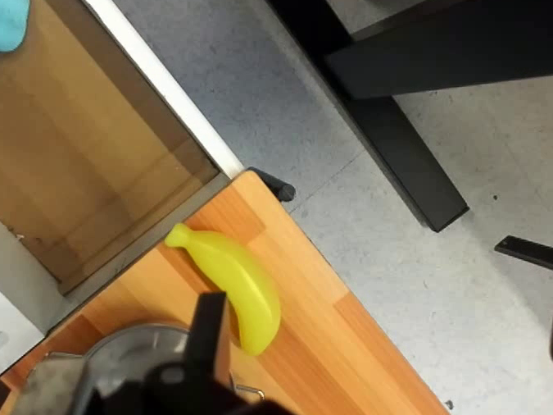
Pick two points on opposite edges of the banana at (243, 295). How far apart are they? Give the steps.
Actual size ≈ 8.0 cm
Edge pixels: (196, 230), (275, 338)
Apparent size = √((275 - 196)² + (338 - 230)²) = 134 px
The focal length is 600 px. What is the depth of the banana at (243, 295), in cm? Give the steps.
Distance = focal length · actual size / apparent size = 600 · 8.0 / 134 = 35.8 cm
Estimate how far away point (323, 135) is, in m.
0.97
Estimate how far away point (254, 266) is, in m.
0.36
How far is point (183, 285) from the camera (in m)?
0.37
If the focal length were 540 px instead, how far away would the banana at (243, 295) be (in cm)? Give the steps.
Distance = focal length · actual size / apparent size = 540 · 8.0 / 134 = 32.2 cm
